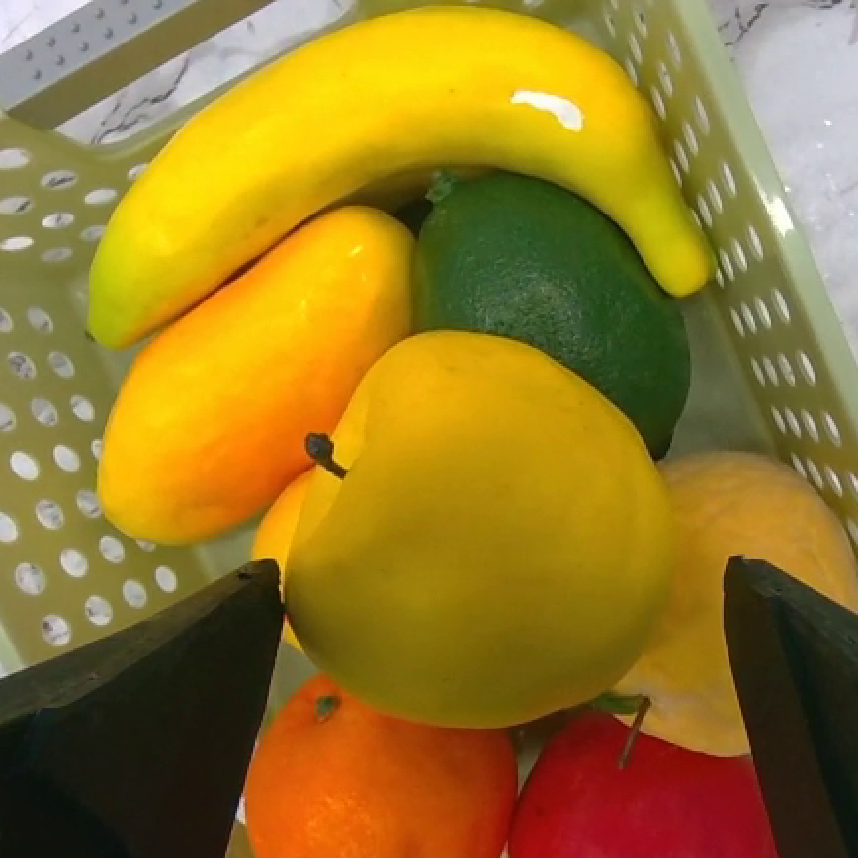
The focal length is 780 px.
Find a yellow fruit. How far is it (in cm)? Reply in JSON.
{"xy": [433, 87], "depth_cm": 16.9}
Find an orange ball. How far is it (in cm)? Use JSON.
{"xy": [380, 815], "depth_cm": 19.1}
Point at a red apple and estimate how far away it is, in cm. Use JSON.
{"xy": [643, 855], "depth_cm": 18.9}
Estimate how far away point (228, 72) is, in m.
0.24
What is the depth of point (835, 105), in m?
0.23
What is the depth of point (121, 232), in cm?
18.9
